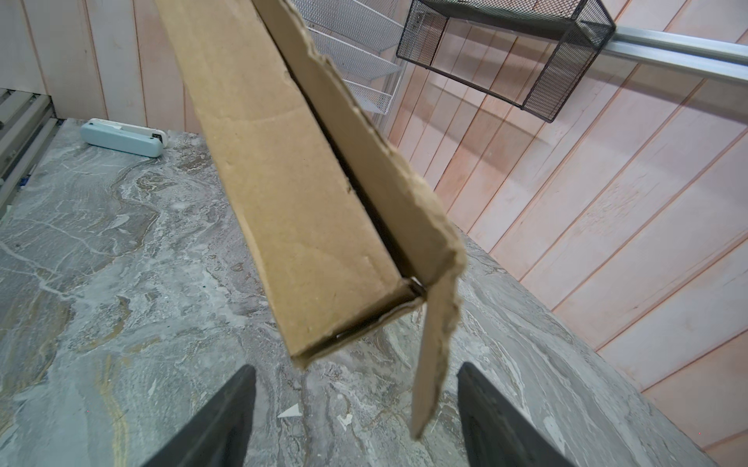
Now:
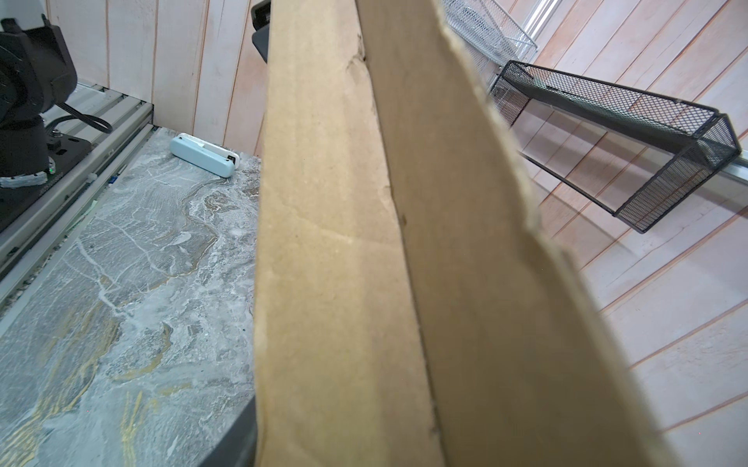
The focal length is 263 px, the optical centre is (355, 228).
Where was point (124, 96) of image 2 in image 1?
[10, 91]
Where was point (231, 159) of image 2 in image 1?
[157, 137]
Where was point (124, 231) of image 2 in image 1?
[51, 225]
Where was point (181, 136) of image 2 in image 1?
[92, 121]
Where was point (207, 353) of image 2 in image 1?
[170, 312]
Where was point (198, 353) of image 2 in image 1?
[161, 314]
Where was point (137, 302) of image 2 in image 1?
[85, 284]
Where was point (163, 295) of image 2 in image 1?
[111, 274]
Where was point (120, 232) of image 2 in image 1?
[47, 226]
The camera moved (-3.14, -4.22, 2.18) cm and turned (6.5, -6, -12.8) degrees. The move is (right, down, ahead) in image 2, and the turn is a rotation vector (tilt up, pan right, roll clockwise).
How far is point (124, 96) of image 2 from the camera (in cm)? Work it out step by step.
Same point in image 1: (10, 91)
Lens distortion: small, but non-square pixels can throw off triangulation
Depth ≈ 52.4 cm
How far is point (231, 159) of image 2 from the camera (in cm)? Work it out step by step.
Same point in image 1: (157, 137)
Lens distortion: small
With the camera's turn undone = (157, 137) rotated by (-6.5, 6, 12.8) degrees = (222, 140)
Shift in y = 140 - 159 = -19 px
Pixels from centre = 140 - 228 = -88 px
Depth = (focal length · move down - pixels from centre · move ahead) / shift = (263 · (-4.22) - (-88) · 2.18) / (-19) = (-1109.86 - (-191.84)) / (-19) = -918.02 / (-19) = 48.3 cm
